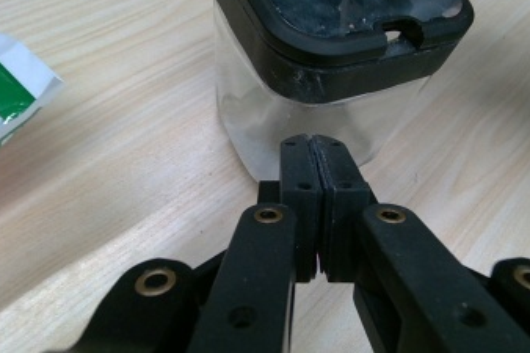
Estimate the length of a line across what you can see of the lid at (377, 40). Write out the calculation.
Physical size: about 7.3 cm
Edge pixels: (239, 40), (458, 40)
Size in pixels = 458 - 239 = 219 px
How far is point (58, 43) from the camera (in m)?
0.19
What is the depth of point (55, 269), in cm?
13.1
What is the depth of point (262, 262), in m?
0.06
